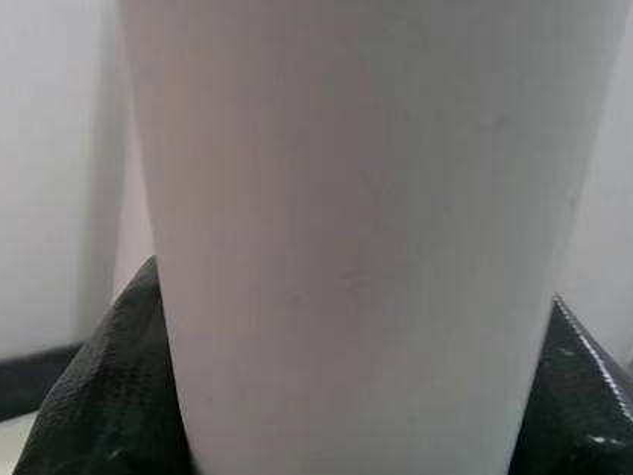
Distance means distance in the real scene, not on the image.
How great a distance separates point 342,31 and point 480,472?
42mm

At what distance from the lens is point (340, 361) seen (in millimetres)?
52

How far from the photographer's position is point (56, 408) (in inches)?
2.31

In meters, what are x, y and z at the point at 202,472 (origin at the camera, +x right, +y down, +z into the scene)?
(-0.011, 0.024, 0.062)

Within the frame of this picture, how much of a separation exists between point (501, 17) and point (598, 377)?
0.04 metres

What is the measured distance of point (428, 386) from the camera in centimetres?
5.4

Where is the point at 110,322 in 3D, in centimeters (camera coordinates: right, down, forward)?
(-2.3, 0.9, 6.7)

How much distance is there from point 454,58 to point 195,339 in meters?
0.03

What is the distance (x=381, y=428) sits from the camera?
54 millimetres

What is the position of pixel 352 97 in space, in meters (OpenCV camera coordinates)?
(0.003, -0.011, 0.047)

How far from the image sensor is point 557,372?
0.06 m

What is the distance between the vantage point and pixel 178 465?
61mm

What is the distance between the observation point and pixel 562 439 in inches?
2.31

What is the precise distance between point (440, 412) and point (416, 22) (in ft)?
0.11

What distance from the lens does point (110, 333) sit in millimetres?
65

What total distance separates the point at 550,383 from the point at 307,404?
2.5cm

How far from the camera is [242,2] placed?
46 mm
